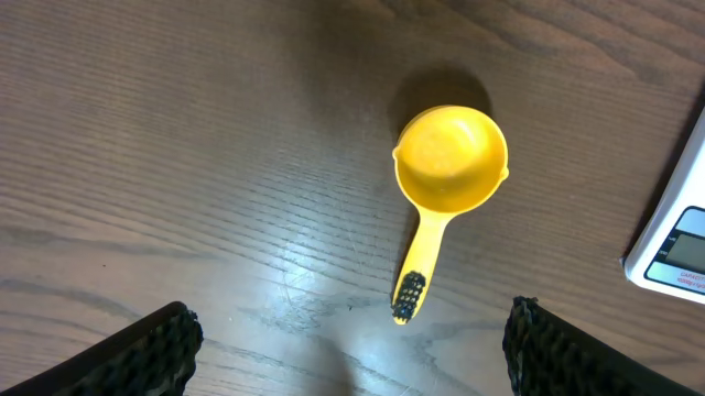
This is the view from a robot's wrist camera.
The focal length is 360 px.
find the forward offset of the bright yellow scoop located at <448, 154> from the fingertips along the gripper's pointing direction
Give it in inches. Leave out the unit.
5.9
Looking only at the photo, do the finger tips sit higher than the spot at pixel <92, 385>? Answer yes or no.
yes
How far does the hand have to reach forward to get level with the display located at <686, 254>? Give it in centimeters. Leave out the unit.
12.2
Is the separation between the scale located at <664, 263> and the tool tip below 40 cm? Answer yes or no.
yes
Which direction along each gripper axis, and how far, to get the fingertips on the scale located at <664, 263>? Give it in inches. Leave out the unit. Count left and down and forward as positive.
(-8.1, 2.7, 4.8)
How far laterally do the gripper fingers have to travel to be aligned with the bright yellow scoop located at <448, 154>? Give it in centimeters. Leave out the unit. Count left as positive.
-6.1
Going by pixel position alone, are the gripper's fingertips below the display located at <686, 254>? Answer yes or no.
yes
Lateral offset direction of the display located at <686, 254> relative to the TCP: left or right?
right
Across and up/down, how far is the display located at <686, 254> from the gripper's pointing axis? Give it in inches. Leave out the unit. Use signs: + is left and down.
(-8.5, 2.5)
